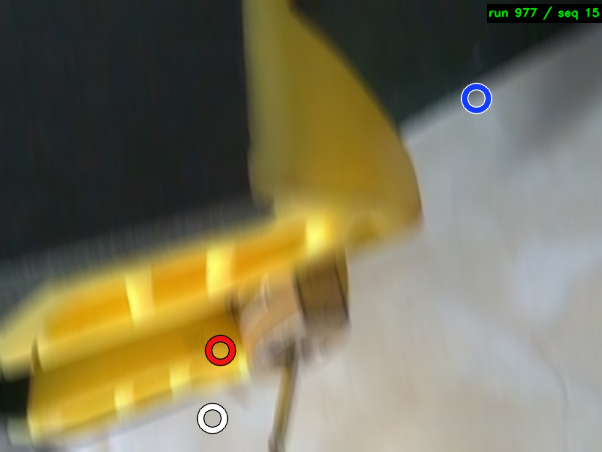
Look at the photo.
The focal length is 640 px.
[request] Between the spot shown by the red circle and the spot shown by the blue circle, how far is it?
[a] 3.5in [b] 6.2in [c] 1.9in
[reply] [a]
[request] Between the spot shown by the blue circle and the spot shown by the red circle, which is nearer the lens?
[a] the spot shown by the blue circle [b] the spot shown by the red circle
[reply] [b]
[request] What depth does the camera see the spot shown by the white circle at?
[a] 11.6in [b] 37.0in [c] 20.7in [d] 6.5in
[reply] [d]
